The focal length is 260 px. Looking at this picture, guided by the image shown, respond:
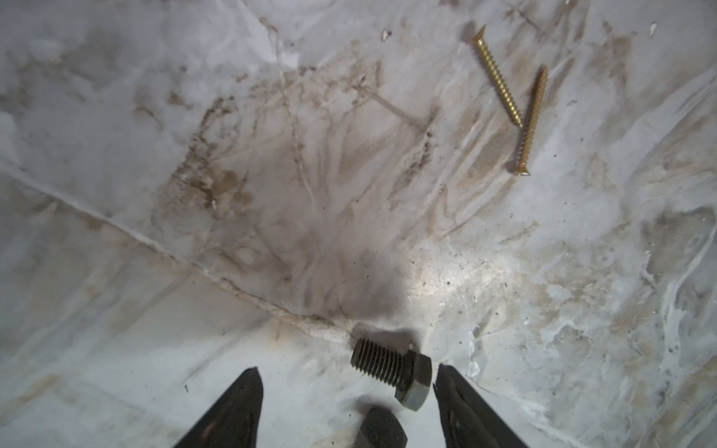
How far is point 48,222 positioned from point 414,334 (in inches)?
6.60

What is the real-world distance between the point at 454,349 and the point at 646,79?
13.3cm

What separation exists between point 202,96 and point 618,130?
169mm

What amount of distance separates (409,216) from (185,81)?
0.332 ft

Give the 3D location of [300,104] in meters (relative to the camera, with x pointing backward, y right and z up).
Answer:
(-0.103, -0.023, 0.043)

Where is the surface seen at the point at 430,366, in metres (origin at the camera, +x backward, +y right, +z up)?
(-0.114, 0.032, -0.060)

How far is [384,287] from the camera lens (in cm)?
12.0

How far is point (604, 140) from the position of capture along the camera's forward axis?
11.3 centimetres

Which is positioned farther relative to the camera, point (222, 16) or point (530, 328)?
point (530, 328)

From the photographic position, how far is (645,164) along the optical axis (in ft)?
0.38

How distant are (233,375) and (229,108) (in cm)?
11.6

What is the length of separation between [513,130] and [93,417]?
238 mm

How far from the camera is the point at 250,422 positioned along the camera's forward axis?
0.262 feet

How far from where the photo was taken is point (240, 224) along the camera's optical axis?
11.0 cm

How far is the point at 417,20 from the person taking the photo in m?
0.10

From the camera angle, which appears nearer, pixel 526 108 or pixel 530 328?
pixel 526 108

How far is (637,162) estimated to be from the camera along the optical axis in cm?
11.6

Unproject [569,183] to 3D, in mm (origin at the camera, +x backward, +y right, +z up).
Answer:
(-115, 91, 16)

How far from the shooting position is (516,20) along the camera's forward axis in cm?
10.2

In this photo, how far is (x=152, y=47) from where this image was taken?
9.6cm

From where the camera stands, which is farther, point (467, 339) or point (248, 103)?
point (467, 339)
